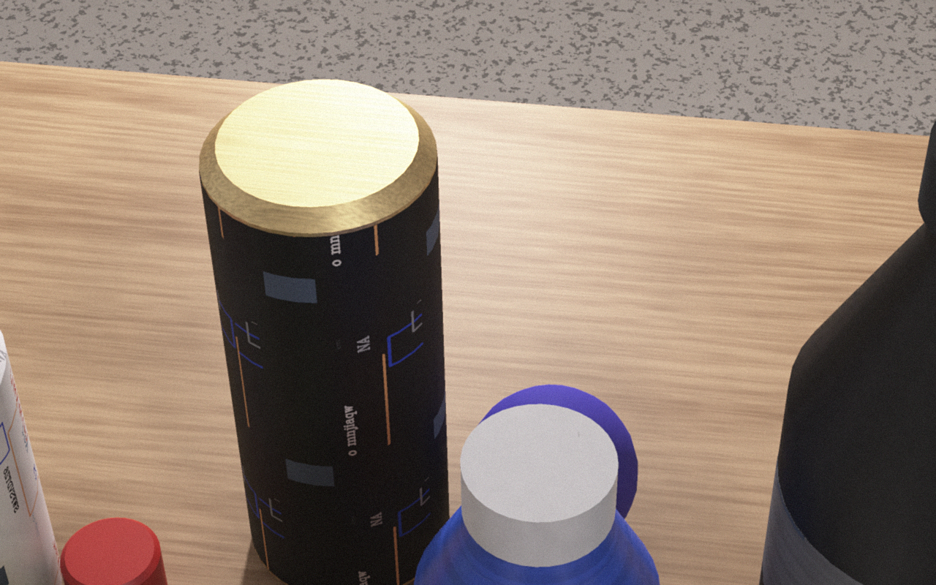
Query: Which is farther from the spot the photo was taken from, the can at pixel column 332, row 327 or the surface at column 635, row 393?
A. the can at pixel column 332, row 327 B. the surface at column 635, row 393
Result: B
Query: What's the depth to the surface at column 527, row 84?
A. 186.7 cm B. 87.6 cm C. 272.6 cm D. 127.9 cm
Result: A
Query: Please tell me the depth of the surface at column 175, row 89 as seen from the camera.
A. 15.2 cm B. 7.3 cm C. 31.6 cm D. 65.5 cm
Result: D
